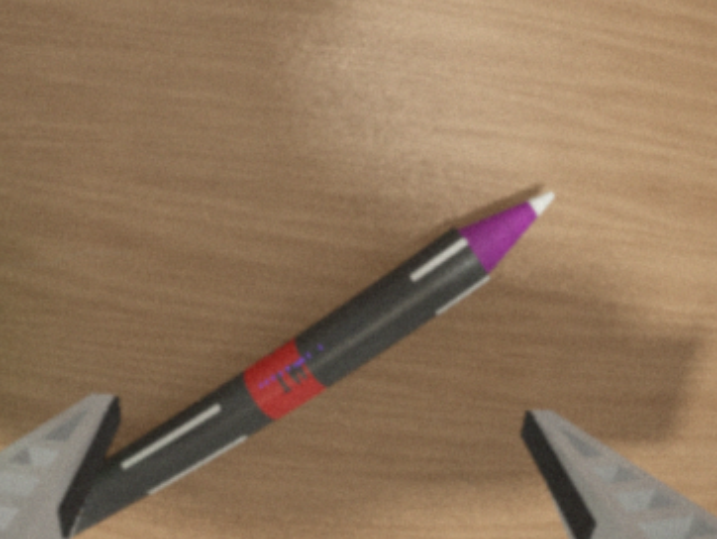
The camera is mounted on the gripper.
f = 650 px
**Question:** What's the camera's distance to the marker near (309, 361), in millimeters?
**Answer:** 130 mm

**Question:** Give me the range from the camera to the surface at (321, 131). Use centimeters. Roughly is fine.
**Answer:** 13 cm

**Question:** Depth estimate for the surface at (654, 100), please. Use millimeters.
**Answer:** 131 mm

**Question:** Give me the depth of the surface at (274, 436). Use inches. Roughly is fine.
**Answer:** 6 in

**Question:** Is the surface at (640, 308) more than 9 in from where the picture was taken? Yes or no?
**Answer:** no

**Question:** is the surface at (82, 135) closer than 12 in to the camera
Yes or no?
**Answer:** yes

